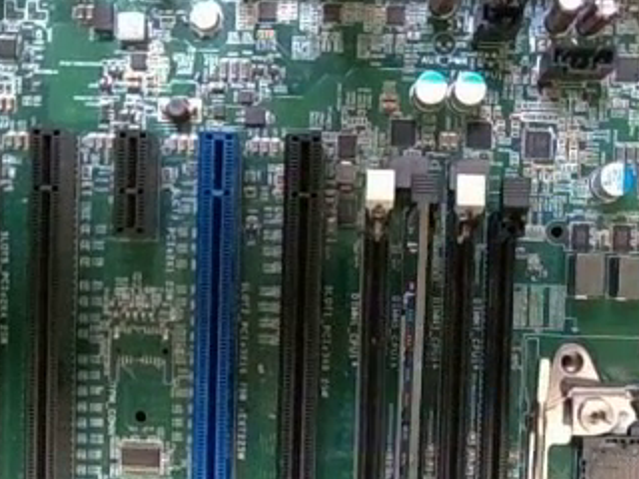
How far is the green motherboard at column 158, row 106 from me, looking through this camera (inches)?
7.9

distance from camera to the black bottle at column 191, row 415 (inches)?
not in view

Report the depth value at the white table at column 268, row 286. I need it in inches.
no white table in this image

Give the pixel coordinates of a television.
not in this picture

